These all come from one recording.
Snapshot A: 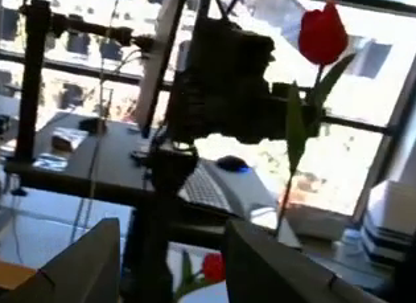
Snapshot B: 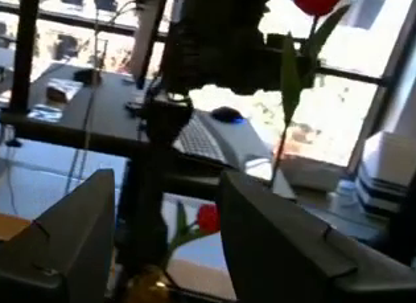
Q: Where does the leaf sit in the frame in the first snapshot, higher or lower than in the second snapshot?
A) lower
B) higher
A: A
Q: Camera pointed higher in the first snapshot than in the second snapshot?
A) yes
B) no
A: A
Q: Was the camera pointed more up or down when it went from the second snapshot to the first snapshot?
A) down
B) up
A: B
